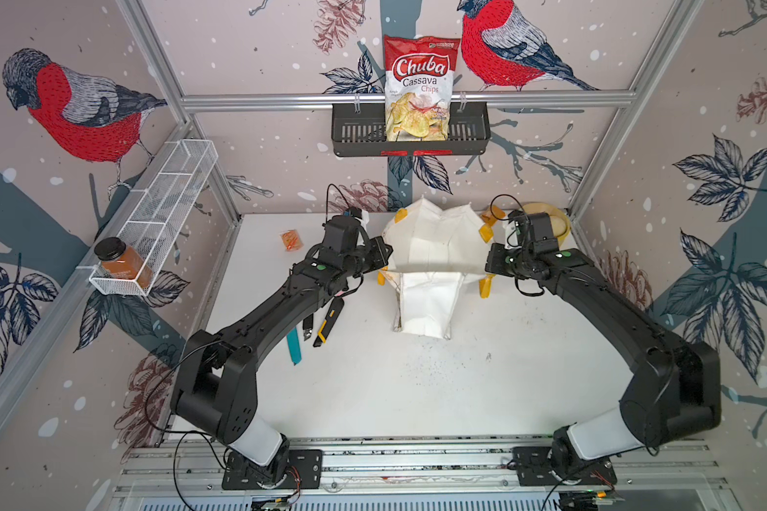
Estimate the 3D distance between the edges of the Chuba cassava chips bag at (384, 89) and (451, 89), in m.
0.16
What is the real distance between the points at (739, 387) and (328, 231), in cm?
85.8
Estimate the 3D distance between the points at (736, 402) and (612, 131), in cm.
71.3
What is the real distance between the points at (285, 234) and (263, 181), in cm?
19.2
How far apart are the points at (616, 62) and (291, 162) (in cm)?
94.0
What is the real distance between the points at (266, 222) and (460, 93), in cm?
74.9
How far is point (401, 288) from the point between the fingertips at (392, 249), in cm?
11.2
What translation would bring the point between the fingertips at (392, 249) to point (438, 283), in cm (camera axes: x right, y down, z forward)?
10.2, 7.4, -6.0
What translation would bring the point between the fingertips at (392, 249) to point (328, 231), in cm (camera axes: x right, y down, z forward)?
-12.0, -3.7, -20.0
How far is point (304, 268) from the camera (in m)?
0.63
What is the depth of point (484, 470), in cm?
75.5
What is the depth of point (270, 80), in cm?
93.5
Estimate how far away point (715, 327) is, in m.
0.75
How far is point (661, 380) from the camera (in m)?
0.42
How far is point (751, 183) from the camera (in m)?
0.67
